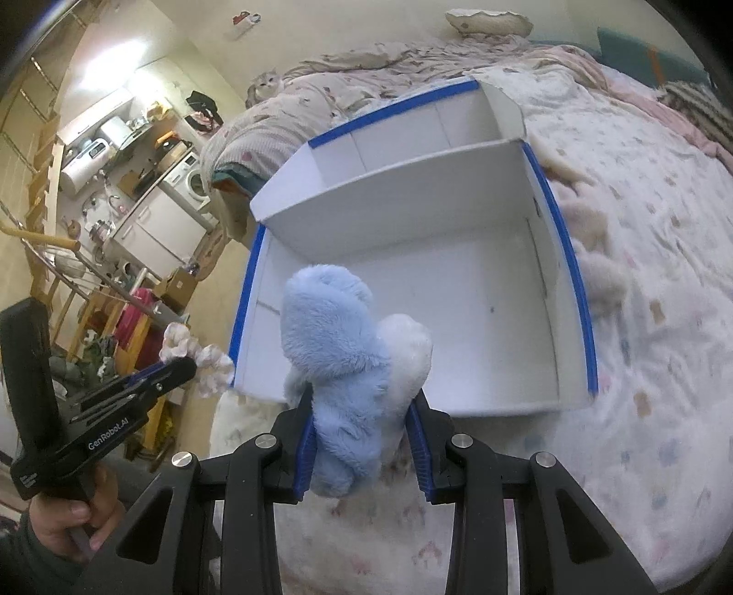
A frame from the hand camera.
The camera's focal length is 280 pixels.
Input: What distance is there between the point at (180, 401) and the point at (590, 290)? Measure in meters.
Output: 1.766 m
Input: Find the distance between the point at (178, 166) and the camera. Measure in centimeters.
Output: 215.5 cm
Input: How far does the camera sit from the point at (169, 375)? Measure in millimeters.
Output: 166 mm
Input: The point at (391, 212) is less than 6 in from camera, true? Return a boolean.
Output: False
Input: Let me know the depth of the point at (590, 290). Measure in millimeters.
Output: 212 mm
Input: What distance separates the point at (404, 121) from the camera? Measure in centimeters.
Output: 39.7 cm
